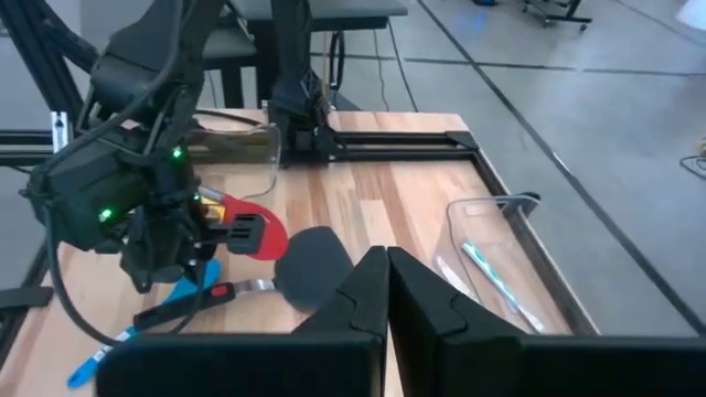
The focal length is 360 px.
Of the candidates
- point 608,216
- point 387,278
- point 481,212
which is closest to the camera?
point 387,278

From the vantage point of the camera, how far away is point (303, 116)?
611 mm

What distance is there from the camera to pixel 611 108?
2996 millimetres

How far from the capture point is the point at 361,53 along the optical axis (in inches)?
118.61

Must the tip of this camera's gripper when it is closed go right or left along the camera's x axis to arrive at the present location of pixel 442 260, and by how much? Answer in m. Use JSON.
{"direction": "right", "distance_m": 0.134}

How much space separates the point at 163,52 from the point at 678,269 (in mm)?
2487

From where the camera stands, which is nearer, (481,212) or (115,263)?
(115,263)

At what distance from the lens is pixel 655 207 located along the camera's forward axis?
217.8cm

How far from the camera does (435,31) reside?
11.795 ft

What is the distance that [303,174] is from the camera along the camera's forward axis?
26.61 inches

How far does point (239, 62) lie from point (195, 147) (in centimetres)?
32.3

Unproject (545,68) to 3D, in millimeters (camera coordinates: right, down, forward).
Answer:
(1812, -1229, 3354)

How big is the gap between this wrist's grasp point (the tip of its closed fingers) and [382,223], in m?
0.511

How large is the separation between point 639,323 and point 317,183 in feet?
5.816

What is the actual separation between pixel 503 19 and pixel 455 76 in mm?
1769

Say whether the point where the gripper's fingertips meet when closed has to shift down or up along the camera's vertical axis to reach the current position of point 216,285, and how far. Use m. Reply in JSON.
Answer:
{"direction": "down", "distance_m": 0.093}

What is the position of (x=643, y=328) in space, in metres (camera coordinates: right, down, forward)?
(1.312, 0.584, 1.603)

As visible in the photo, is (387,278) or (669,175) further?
(669,175)

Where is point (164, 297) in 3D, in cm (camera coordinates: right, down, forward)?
(-25.1, 13.1, 47.3)

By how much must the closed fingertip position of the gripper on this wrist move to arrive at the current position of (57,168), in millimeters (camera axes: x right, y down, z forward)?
(-233, -42, 157)

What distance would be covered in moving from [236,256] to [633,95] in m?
3.990

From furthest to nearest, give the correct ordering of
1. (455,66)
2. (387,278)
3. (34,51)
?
(455,66) > (34,51) > (387,278)

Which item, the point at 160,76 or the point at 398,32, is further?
the point at 398,32

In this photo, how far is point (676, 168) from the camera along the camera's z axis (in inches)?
99.03

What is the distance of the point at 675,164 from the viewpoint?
2.546 metres

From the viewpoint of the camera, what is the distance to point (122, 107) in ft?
0.974

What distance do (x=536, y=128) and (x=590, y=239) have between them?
3.309 ft
